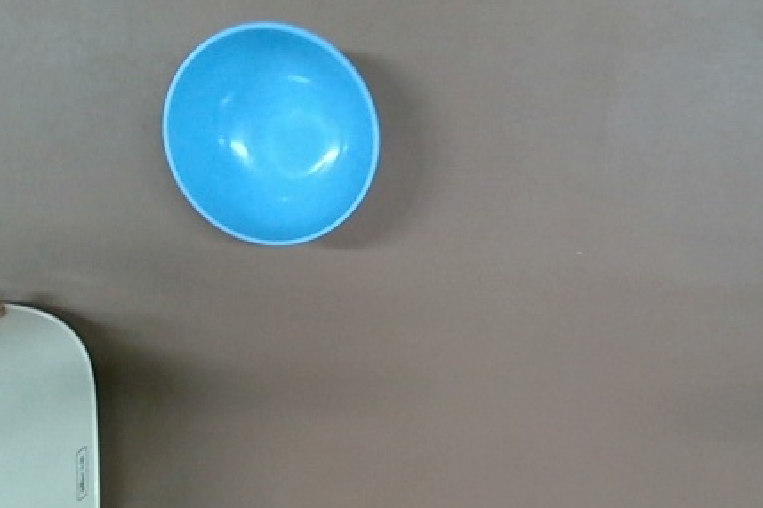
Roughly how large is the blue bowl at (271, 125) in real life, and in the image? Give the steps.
Real span ~ 13.6 cm
Edges: (270, 23), (270, 244)
Apparent span = 244 - 23 = 221 px
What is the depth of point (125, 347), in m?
0.525
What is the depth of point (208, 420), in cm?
54.0
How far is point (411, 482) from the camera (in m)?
0.554
